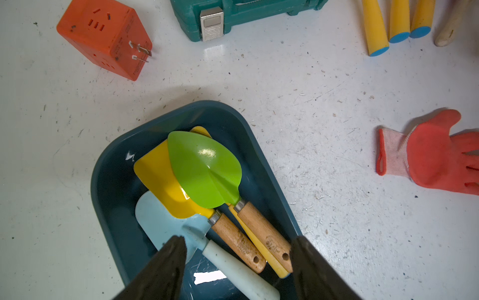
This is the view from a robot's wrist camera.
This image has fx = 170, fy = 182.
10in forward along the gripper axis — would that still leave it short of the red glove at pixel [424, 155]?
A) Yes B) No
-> B) No
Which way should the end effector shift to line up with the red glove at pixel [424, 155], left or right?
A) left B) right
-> B) right
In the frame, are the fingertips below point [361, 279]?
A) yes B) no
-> B) no
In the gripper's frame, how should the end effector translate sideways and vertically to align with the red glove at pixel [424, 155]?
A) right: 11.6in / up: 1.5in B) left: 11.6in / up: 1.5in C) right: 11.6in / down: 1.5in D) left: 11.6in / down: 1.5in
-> C) right: 11.6in / down: 1.5in
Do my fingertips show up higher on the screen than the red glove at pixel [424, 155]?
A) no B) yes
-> A) no
